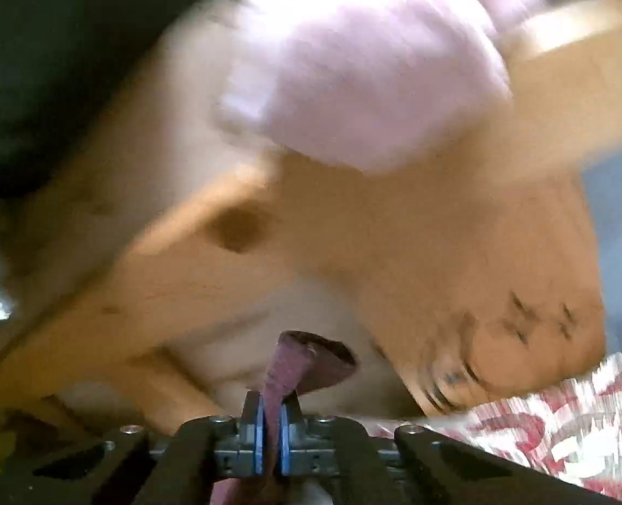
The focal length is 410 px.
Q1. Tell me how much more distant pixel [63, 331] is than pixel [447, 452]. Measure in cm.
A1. 14.8 centimeters

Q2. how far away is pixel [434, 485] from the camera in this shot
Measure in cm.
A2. 6.3 centimeters

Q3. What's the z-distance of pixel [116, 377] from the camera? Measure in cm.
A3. 24.7 centimeters

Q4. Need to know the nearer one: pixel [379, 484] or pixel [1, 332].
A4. Pixel [379, 484]

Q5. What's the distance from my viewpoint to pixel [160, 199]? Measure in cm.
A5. 19.1 centimeters

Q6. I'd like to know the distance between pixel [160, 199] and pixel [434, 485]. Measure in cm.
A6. 17.4 centimeters

